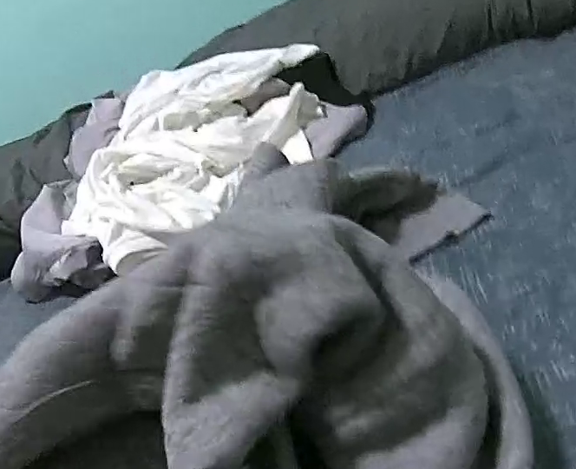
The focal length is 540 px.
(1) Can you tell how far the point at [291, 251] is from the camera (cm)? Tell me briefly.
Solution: The z-distance from the camera to the point at [291, 251] is 15.2cm.
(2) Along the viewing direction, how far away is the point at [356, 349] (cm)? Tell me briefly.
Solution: The z-distance from the camera to the point at [356, 349] is 14.4cm.
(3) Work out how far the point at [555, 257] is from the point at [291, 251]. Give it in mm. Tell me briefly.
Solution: The vector from the point at [555, 257] to the point at [291, 251] has a length of 195mm.
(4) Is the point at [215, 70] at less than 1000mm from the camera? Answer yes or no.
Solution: Yes
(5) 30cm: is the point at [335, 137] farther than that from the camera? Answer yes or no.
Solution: Yes
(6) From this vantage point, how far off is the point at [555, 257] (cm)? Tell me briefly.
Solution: The estimated depth of the point at [555, 257] from the camera is 27.7cm.
